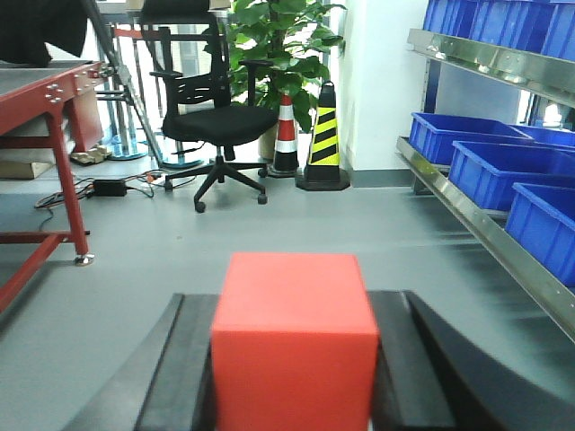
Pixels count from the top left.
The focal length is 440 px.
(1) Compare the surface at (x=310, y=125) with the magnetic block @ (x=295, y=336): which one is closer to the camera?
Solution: magnetic block @ (x=295, y=336)
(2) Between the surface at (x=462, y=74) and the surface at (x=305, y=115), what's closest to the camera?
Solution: surface at (x=462, y=74)
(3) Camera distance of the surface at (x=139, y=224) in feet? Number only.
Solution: 7.7
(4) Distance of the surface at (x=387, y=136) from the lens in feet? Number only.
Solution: 8.6
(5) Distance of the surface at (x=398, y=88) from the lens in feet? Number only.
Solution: 8.2
